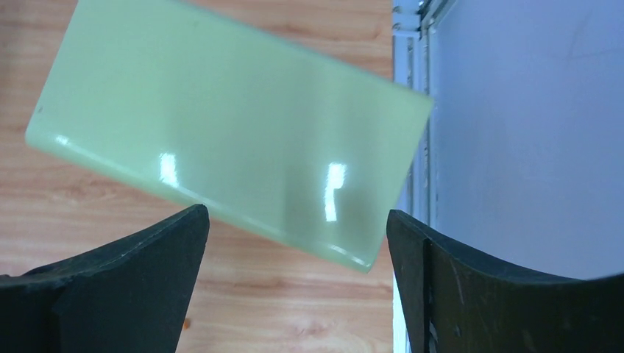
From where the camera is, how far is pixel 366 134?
23.8cm

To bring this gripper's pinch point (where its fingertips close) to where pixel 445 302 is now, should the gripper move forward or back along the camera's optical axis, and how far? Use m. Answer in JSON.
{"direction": "back", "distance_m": 0.066}

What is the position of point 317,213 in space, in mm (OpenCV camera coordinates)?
(6, 28, 229)

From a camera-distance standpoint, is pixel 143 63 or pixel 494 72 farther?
pixel 494 72

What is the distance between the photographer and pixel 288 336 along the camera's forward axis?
0.389 m

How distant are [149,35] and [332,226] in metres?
0.196

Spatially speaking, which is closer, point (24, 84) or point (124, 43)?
point (124, 43)

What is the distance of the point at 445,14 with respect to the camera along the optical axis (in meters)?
0.490

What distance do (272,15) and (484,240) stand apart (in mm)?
414

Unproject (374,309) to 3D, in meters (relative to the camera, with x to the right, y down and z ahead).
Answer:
(0.085, 0.172, 0.403)

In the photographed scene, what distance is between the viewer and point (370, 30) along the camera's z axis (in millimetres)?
467

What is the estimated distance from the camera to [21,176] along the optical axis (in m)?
0.395

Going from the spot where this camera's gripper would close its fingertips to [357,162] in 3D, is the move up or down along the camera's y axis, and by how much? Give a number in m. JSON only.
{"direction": "up", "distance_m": 0.027}

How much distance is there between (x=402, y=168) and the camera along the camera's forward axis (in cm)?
23.8

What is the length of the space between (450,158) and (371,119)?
268mm

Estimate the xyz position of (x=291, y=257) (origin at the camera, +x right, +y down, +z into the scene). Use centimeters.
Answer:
(-2.2, 10.6, 40.5)

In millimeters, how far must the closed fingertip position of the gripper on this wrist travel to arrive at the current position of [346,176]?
92

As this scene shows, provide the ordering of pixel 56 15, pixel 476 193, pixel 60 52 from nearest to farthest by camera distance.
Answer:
pixel 60 52
pixel 476 193
pixel 56 15

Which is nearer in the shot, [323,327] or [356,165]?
[356,165]

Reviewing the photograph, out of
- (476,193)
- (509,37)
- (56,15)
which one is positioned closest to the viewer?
(509,37)

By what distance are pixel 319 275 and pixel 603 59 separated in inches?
13.62

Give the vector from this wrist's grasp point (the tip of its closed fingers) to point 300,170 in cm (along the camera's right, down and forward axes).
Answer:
(0.0, -2.1, 8.2)

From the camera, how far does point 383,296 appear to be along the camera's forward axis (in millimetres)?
406

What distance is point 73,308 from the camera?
65 mm

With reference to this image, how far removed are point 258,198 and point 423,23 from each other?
437mm

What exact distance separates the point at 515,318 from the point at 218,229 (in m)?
0.382

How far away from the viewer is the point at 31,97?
1.352 feet
